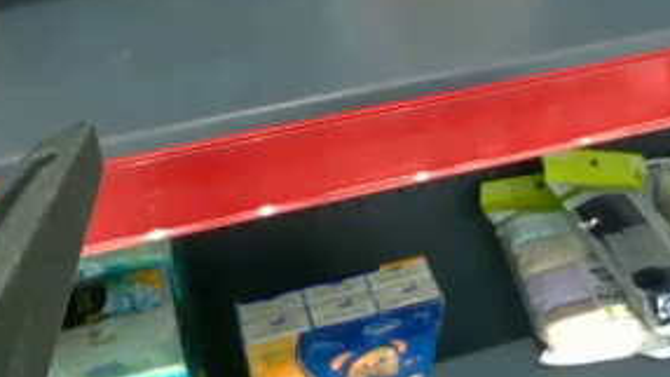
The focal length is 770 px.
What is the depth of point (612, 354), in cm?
71.7
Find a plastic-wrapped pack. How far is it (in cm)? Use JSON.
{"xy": [589, 326], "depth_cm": 71.8}
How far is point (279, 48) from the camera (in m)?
0.381
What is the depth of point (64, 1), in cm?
42.4
